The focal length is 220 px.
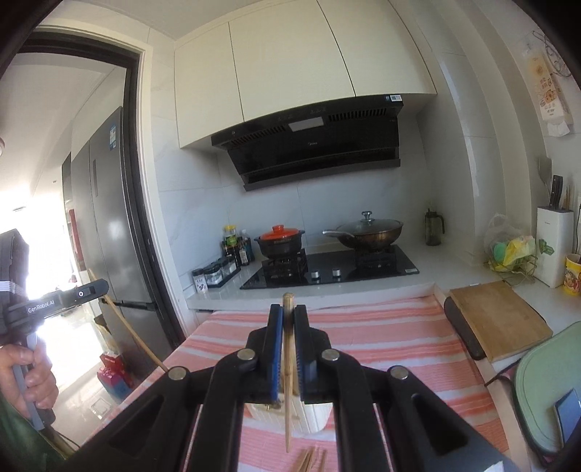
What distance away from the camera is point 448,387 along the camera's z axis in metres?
0.303

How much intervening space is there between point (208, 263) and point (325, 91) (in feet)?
3.371

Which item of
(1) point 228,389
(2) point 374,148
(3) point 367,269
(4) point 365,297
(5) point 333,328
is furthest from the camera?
(2) point 374,148

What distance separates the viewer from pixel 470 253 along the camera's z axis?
0.678 meters

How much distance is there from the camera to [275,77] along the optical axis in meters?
0.768

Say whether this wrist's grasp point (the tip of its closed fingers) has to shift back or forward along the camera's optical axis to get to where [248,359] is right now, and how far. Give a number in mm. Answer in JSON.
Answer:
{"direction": "back", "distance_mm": 54}

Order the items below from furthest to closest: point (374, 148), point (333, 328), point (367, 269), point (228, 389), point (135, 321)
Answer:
1. point (135, 321)
2. point (374, 148)
3. point (367, 269)
4. point (333, 328)
5. point (228, 389)

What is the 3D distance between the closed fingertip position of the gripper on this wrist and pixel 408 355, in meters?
0.478

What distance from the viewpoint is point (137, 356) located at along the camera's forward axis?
1.192 metres

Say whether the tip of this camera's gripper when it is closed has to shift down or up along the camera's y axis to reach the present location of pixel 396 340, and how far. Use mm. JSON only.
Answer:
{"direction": "down", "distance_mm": 201}

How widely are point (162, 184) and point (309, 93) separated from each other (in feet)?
2.457

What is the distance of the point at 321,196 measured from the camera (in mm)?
1243

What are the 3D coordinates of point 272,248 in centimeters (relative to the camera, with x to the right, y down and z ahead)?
(-6.3, -1.4, 103.0)

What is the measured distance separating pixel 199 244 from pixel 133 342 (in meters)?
0.874

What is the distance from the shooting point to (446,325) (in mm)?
491

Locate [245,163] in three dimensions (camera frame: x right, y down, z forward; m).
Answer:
(-0.223, -0.475, 1.125)

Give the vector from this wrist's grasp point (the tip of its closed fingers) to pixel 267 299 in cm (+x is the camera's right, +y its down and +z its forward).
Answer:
(-7.1, 14.3, 68.9)

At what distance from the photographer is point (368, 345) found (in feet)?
1.723

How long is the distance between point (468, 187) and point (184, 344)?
1206mm

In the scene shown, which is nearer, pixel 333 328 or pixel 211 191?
pixel 333 328

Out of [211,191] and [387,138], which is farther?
[211,191]

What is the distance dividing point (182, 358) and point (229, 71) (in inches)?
48.55

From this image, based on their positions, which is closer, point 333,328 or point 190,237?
point 333,328

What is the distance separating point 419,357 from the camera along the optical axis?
0.419 m

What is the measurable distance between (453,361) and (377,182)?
1.012 m

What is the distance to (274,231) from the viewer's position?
3.474 feet

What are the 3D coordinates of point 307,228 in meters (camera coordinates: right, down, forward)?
(0.125, -0.136, 1.311)
